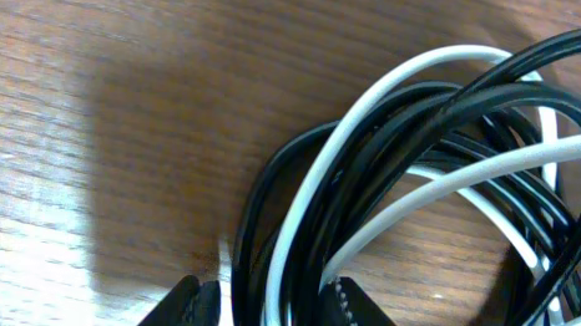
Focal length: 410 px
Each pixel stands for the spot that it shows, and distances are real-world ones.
### Give an estimate of the distance between point 464,200 and point 167,253.
77 millimetres

### Is point 307,64 more distant from the camera than 38 millimetres?
yes

### How far does point 167,253 lie from the point of view of this shot?
97 millimetres

### Please tell me the depth of point 117,76 as seen from the camera.
86 millimetres

### If you measured straight from point 307,64 to point 117,76 with a ruler, what would you get?
42 millimetres

